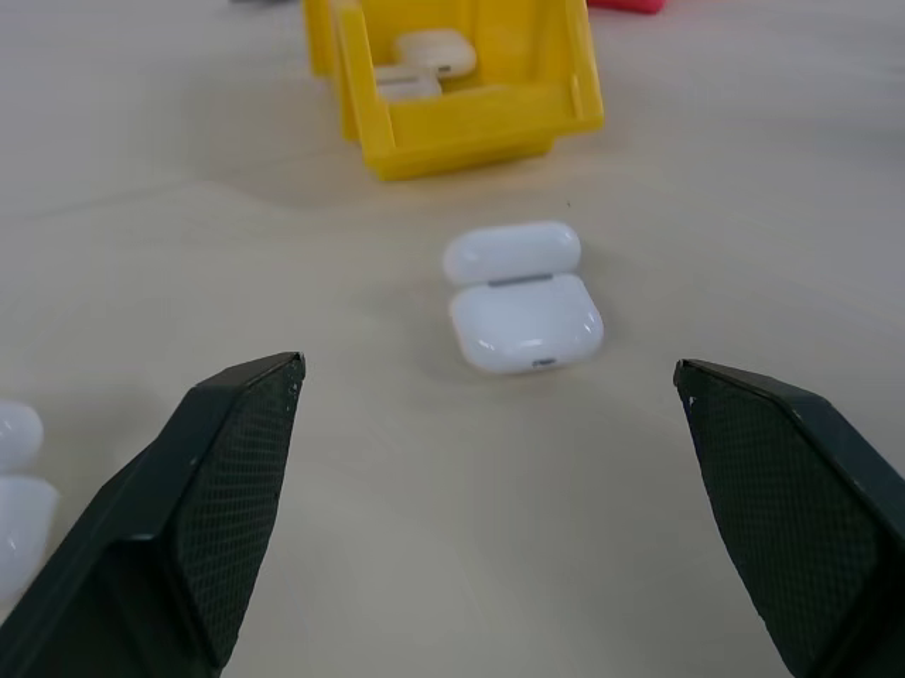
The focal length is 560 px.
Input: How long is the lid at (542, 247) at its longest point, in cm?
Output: 4.9 centimeters
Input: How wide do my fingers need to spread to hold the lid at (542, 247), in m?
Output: 0.020 meters
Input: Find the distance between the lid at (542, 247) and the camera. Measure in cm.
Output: 20.1 centimeters
